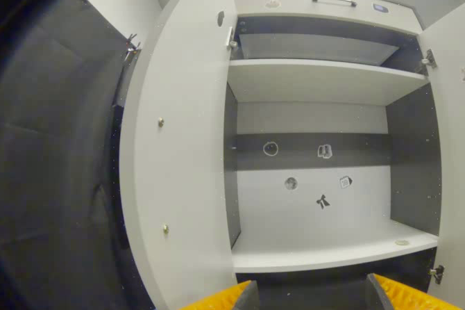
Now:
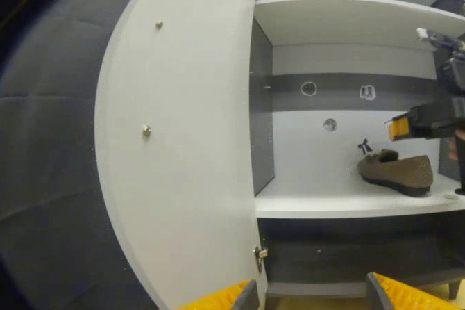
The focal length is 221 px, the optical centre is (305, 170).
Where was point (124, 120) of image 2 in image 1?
[149, 227]
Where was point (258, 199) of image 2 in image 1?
[234, 256]
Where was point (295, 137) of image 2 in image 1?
[259, 196]
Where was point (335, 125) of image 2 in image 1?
[295, 183]
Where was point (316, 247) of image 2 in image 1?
[286, 292]
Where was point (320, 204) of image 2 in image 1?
[290, 259]
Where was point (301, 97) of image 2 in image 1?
[264, 157]
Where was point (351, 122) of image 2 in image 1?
[310, 180]
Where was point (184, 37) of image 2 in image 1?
[178, 131]
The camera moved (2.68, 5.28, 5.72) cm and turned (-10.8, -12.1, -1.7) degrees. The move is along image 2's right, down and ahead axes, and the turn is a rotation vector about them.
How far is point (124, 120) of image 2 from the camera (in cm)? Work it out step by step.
In image 1: (149, 227)
Lens distortion: too large to triangulate
Depth by eye ~ 10.1 cm
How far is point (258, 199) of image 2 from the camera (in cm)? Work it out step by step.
In image 1: (234, 256)
Lens distortion: too large to triangulate
Depth by eye ~ 38.9 cm
